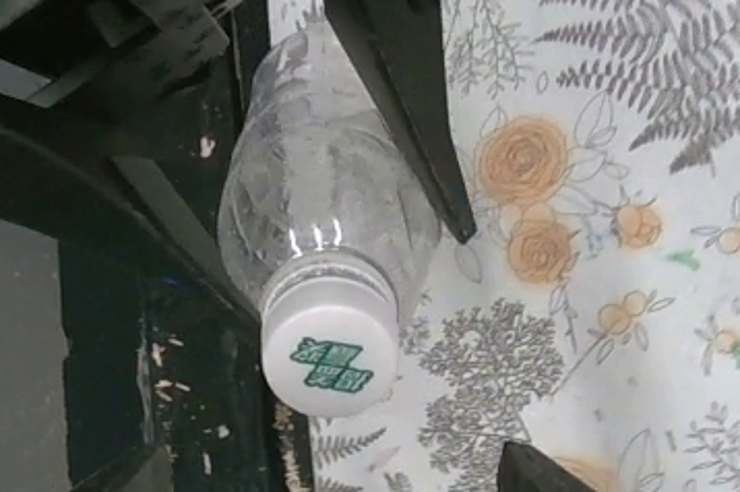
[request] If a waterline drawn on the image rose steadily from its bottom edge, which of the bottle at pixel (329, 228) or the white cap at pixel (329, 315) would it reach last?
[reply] the bottle
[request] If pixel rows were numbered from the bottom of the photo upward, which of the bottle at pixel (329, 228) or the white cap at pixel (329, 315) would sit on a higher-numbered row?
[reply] the bottle
